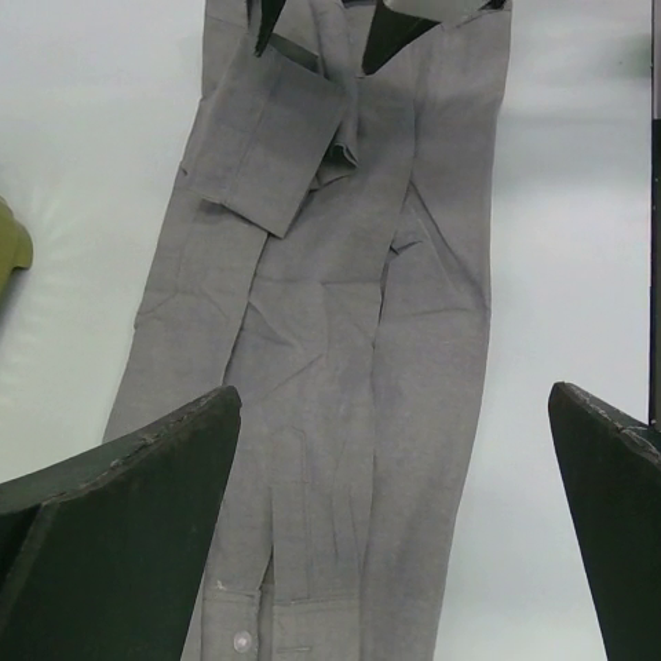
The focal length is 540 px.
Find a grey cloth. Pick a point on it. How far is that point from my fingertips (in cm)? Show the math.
Where the fingertips would meet: pixel (390, 391), depth ≈ 14.9 cm
Grey cloth: pixel (318, 282), depth ≈ 36.5 cm
Ahead = object depth − fingertip depth = 36.5 − 14.9 = 21.6 cm
Right of the fingertips ≈ -5.2 cm
Down from the fingertips ≈ -4.8 cm
Distance = √(ahead² + right² + down²) = √(21.6² + (-5.2)² + (-4.8)²) = 22.7 cm
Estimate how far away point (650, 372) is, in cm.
34.4
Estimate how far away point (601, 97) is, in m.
0.424
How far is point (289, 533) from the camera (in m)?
0.328
